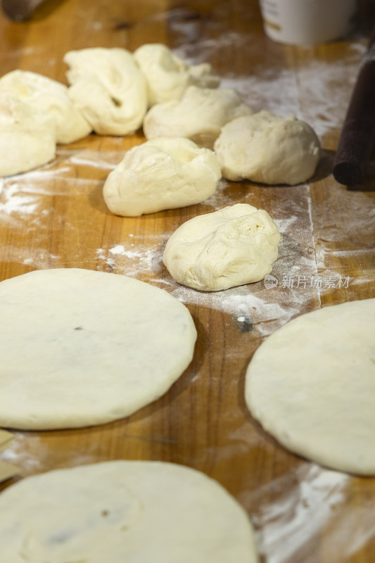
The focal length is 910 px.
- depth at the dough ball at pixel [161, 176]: 75 cm
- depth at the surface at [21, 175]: 84 cm
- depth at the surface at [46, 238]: 77 cm
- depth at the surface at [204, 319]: 68 cm
